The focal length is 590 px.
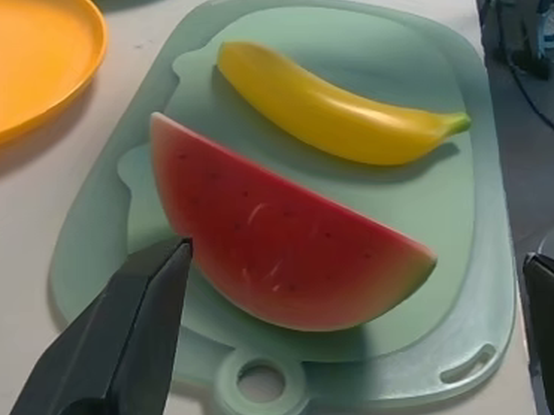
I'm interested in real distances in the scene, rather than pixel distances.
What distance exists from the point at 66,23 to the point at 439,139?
26.0 cm

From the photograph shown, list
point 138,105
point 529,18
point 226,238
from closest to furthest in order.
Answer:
point 226,238 < point 138,105 < point 529,18

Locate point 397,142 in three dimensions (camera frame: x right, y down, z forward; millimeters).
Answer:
(68, -36, 330)

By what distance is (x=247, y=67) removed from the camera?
36.4 cm

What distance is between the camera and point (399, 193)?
321 millimetres

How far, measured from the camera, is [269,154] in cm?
33.9

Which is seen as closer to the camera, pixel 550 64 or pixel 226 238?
pixel 226 238

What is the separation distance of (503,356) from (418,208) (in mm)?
91

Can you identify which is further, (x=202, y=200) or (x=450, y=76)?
(x=450, y=76)

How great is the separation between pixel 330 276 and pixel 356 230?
22 millimetres

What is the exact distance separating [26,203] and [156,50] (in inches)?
6.03

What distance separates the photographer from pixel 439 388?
0.785ft

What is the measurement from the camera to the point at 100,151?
33.6 centimetres

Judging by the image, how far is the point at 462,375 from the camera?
0.24 metres

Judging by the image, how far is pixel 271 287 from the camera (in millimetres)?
233

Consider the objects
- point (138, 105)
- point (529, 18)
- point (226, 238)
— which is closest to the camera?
point (226, 238)

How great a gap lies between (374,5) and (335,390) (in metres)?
0.33

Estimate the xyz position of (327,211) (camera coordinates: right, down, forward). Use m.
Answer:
(0.019, 0.002, 0.213)

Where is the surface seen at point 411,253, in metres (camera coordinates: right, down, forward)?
(0.046, 0.016, 0.198)

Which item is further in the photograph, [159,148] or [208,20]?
[208,20]

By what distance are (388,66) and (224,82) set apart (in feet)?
0.38

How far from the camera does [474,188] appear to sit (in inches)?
12.71

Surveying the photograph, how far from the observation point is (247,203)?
0.23 metres
